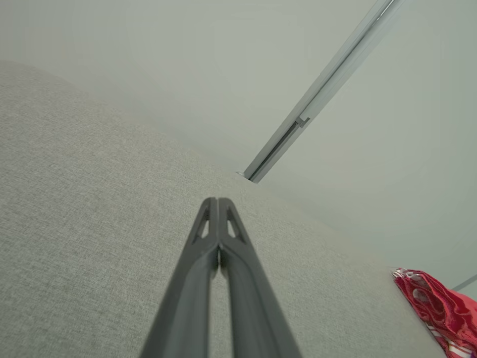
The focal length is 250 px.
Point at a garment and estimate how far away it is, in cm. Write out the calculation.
Position in the image: (447, 312)
Edges: (428, 328), (470, 298)
Size in the image = √((470 − 428)² + (328 − 298)²) = 52 px
Physical size ≈ 9.3 cm
Depth = focal length × physical size ÷ size in the image = 250 × 9.3 ÷ 52 = 44.7 cm
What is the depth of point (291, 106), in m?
0.742
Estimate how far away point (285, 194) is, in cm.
88.3
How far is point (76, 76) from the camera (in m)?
0.715
